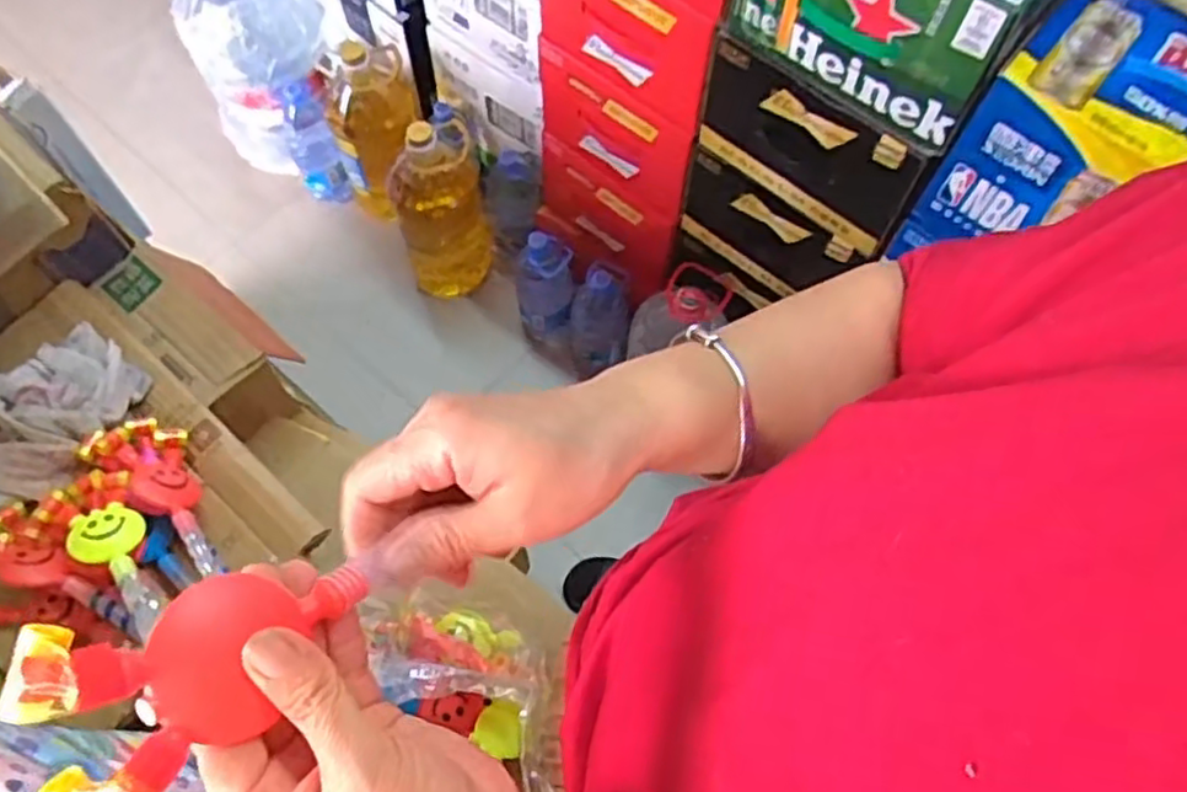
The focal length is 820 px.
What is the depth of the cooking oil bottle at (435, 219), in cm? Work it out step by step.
Opposite edges: (423, 120), (457, 298)
Actual size ≈ 32.0 cm
Size in pixels = √((457 − 423)² + (298 − 120)²) = 181 px
Distance = focal length × actual size / size in pixels = 820 × 32.0 / 181 = 145.0 cm
